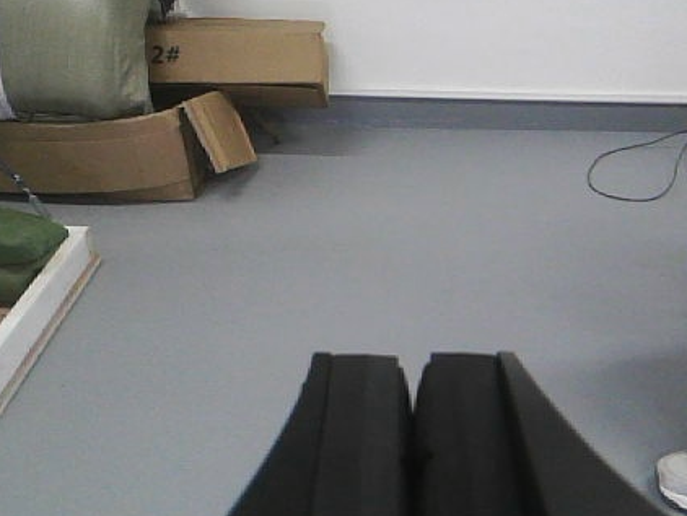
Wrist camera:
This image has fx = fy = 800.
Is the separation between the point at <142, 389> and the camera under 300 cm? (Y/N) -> Y
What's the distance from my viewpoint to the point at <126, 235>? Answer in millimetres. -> Estimated at 2023 mm.
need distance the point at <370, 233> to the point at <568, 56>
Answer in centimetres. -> Roughly 93.1 cm.
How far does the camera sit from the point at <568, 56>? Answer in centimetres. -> Depth: 240.3 cm.
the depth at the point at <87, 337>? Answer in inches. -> It's roughly 65.8 in from the lens.
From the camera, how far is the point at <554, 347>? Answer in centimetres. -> Around 159.5 cm.
